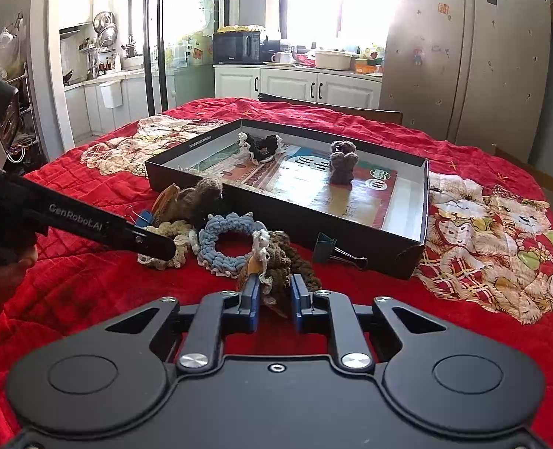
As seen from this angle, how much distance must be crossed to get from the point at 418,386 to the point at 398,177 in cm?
36.0

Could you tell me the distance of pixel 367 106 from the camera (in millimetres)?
1611

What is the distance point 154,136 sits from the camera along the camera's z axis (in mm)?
506

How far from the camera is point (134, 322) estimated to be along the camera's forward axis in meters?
0.074

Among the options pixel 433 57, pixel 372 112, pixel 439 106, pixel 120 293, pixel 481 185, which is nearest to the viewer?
pixel 120 293

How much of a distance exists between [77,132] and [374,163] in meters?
3.855

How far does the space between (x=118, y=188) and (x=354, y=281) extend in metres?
0.320

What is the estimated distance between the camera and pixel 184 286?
0.207 meters

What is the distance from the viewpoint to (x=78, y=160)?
1.361ft

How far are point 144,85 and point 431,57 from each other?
2335mm

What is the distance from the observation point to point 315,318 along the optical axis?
0.090 m

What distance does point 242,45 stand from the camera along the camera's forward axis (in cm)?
177.3

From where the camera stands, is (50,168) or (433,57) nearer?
(50,168)

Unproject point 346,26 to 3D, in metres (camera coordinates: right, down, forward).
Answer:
(0.562, -1.564, 1.732)

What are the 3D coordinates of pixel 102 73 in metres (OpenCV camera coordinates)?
(-2.339, -1.994, 2.751)

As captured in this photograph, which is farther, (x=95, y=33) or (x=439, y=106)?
(x=95, y=33)

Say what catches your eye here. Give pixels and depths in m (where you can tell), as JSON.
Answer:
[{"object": "teal binder clip", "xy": [324, 247], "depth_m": 0.229}, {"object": "brown crocheted scrunchie", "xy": [285, 273]}, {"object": "black box", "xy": [352, 236], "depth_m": 0.219}]

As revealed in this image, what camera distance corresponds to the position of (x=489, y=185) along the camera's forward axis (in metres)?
0.366
